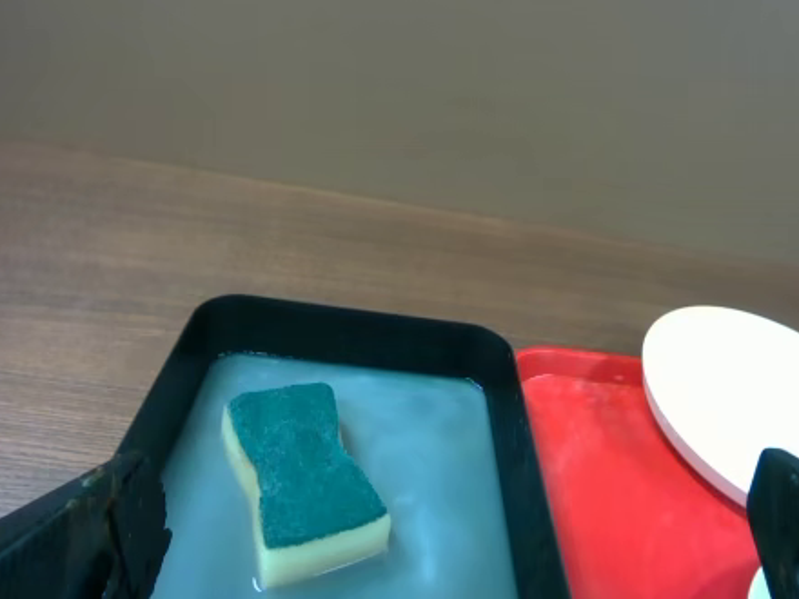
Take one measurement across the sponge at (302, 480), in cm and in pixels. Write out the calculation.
Actual size ≈ 5.1 cm
Edge pixels: (246, 494), (359, 468)
Size in pixels = √((359 − 246)² + (494 − 468)²) = 116 px
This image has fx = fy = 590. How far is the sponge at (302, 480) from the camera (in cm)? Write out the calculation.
Depth = focal length × actual size / size in pixels = 590 × 5.1 / 116 = 25.9 cm
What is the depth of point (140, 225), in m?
0.473
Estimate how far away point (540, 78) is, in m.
0.554
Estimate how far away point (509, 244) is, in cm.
58.4
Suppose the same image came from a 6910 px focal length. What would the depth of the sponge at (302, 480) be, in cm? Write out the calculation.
Depth = focal length × actual size / size in pixels = 6910 × 5.1 / 116 = 303.8 cm
